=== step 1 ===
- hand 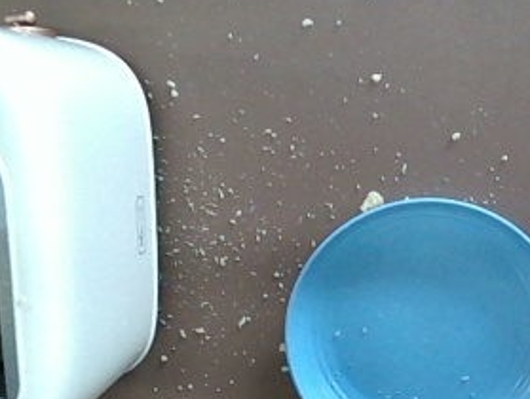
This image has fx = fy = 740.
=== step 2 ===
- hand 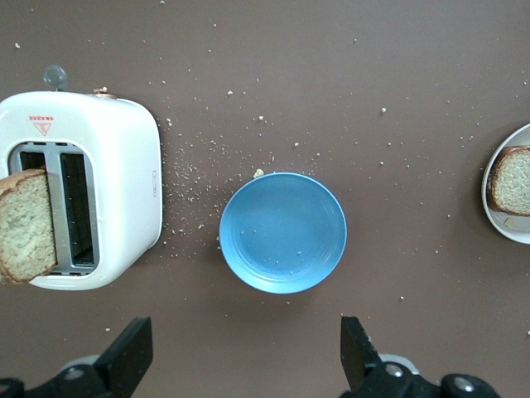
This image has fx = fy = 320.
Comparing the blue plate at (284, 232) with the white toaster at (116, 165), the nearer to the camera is the white toaster.
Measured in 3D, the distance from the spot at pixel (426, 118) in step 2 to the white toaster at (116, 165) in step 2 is forty-four centimetres.
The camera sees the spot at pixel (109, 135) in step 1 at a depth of forty-five centimetres.
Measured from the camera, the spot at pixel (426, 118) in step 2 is forty-eight centimetres away.
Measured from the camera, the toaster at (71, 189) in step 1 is forty centimetres away.
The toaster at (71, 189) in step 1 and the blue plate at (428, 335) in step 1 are twenty-six centimetres apart.
